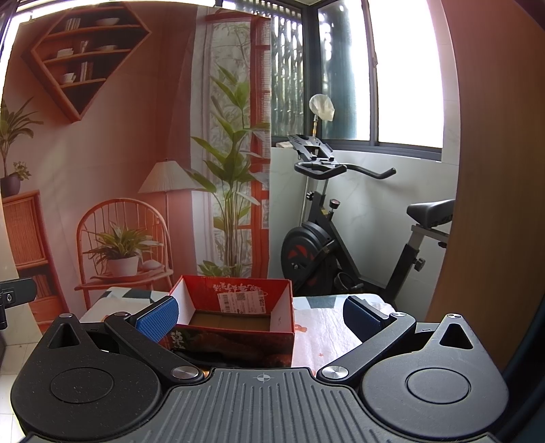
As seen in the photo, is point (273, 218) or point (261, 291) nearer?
point (261, 291)

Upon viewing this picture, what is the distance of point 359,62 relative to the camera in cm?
145.5

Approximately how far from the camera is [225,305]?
0.76 meters

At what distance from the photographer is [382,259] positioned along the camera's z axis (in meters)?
1.38

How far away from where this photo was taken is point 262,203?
1.31 metres

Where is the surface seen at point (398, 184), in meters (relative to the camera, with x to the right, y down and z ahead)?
(0.742, -0.296, 1.213)

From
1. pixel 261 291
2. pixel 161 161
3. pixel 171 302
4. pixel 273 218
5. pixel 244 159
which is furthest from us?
pixel 273 218

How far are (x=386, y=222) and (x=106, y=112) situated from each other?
1.50 metres

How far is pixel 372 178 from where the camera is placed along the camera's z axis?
1373 millimetres

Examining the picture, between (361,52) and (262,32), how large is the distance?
917mm

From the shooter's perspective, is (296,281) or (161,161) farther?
(296,281)

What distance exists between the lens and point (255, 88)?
1.09m

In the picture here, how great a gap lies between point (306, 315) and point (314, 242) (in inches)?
28.70

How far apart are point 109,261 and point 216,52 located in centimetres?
107.4

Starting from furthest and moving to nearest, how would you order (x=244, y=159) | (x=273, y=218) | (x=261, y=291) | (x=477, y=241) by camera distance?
(x=273, y=218) → (x=244, y=159) → (x=261, y=291) → (x=477, y=241)

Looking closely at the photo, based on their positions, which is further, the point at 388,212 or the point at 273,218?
the point at 273,218

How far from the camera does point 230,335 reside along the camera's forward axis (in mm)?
505

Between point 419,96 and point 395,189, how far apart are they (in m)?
0.63

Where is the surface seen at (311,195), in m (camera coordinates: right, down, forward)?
(0.296, -0.255, 1.448)

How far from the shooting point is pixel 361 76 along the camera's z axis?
1.48 meters

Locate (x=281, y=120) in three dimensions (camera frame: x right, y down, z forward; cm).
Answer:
(17.0, -94.6, 188.7)

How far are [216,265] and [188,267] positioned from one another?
147mm

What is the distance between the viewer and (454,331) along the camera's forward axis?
7.0 centimetres
